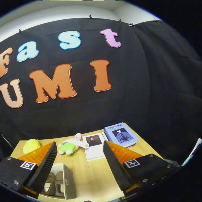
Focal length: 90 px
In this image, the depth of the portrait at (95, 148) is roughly 53.8 cm.
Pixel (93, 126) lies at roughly 86.4 cm from the camera.
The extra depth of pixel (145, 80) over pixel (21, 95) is 31.9 cm.
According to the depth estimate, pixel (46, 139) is 66.1 cm from the camera.
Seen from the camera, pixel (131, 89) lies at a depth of 86.7 cm.
